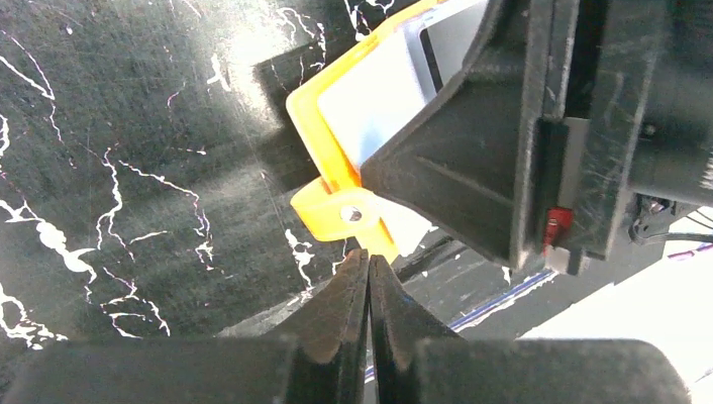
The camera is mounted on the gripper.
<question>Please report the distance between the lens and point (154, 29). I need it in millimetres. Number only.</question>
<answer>176</answer>
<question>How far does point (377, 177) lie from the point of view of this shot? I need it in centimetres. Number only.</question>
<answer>17.6</answer>
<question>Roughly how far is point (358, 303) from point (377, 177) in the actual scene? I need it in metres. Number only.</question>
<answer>0.085</answer>
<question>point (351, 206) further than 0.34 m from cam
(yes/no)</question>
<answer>No.</answer>
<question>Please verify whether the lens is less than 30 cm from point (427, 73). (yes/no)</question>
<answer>Yes.</answer>
